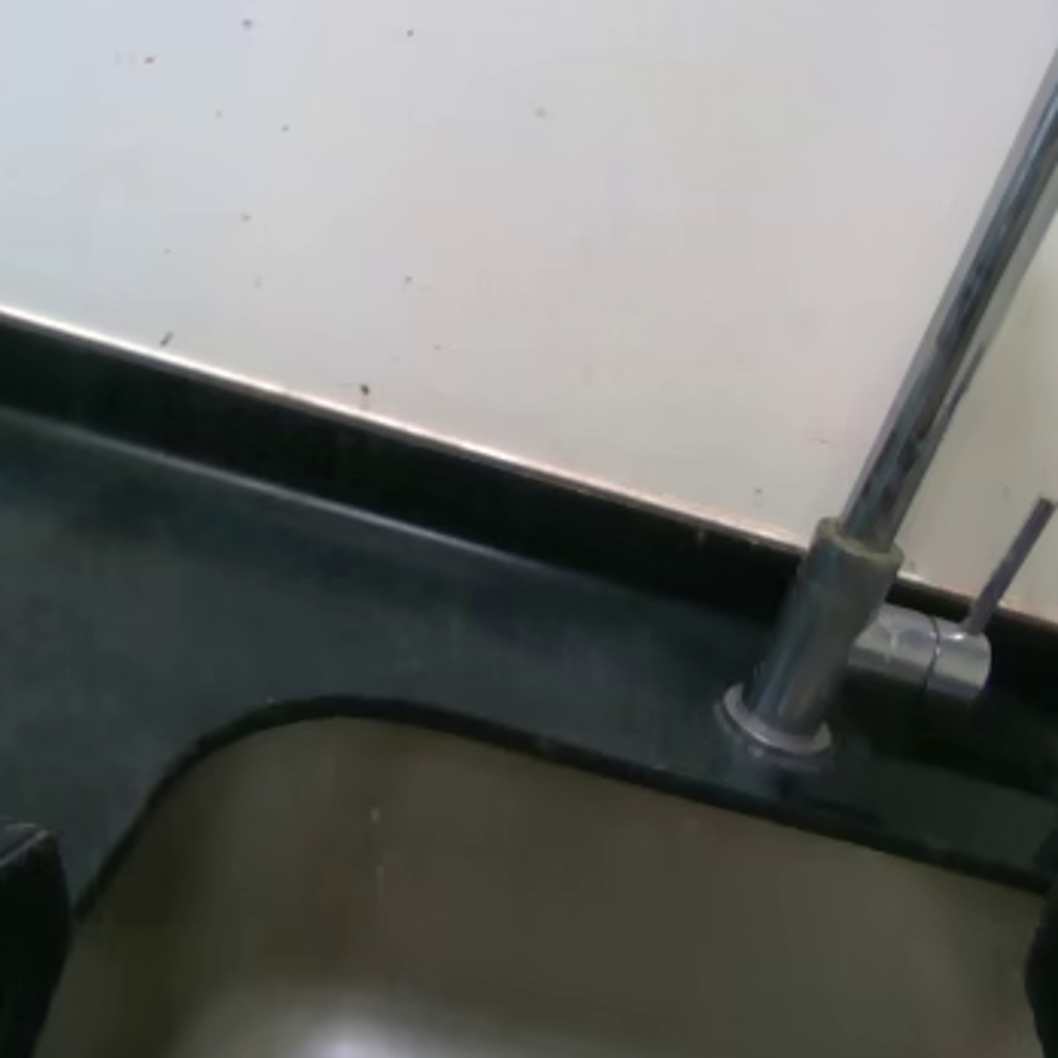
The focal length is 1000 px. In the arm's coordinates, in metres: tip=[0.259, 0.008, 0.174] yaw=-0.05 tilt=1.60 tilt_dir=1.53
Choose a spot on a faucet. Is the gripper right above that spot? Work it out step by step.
Faucet: pixel (846, 633)
Spot straight below the gripper: below the image
Offset right in the image: about 0.152 m
Offset up in the image: about 0.295 m
Image right, in the arm's axes = (cos(yaw), sin(yaw)) = (cos(-0.05), sin(-0.05)) = (0.999, -0.050)
Image up, in the arm's axes = (-sin(yaw), cos(yaw)) = (0.050, 0.999)
Move = offset right * image right + offset up * image up = 0.152 * (0.999, -0.050) + 0.295 * (0.050, 0.999) = (0.167, 0.287) m
Goal = tip + move = (0.259, 0.008) + (0.167, 0.287) = (0.426, 0.295) m
Length of the move = sqrt(0.167^2 + 0.287^2) = 0.332 m
Lined up (within 0.02 m)? 0.332 >= 0.02, so no
